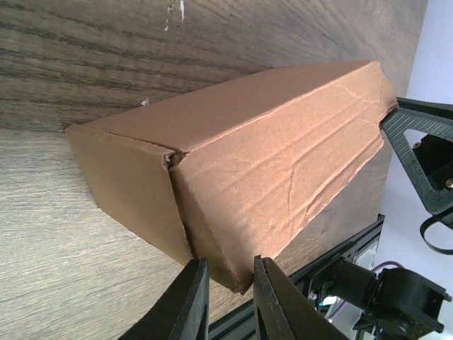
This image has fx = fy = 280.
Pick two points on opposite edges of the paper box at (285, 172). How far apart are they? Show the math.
Physical size ~ 16.9 cm
Opposite edges: (117, 220), (381, 145)
Apparent size = sqrt((381 - 117)**2 + (220 - 145)**2) = 274 px
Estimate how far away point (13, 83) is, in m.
0.122
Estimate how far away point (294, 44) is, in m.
0.267
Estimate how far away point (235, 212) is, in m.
0.095
